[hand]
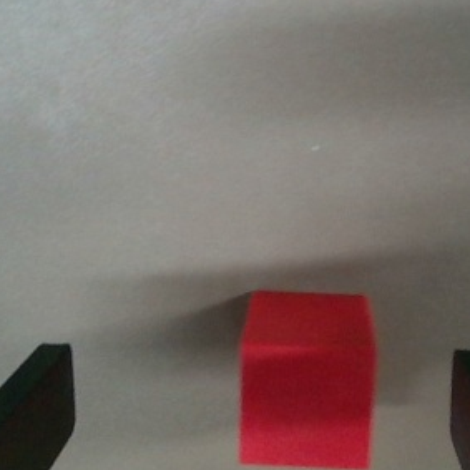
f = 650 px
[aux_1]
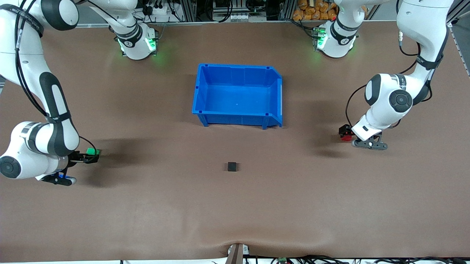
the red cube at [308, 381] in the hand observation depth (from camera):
15.7 centimetres
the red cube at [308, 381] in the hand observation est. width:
3.3 centimetres
